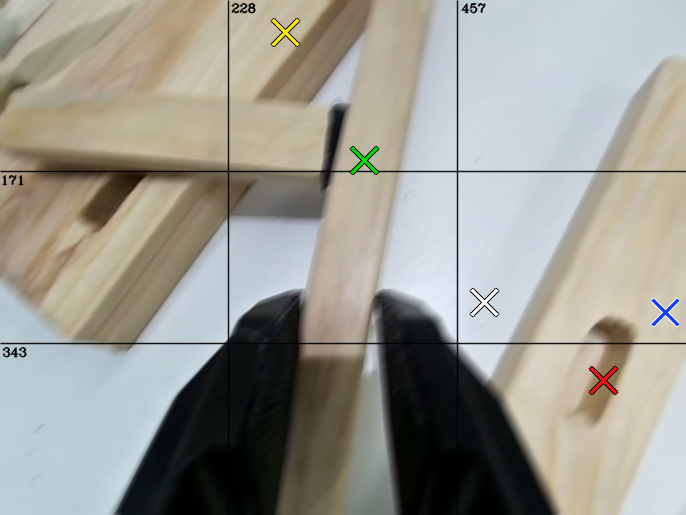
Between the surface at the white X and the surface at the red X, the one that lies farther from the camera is the surface at the white X.
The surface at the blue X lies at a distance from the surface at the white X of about 4.8 centimetres.
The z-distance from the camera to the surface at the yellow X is 13.2 centimetres.
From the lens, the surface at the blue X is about 9.1 centimetres away.
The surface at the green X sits 10.2 centimetres from the camera.
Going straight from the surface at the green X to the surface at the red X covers 9.5 centimetres.
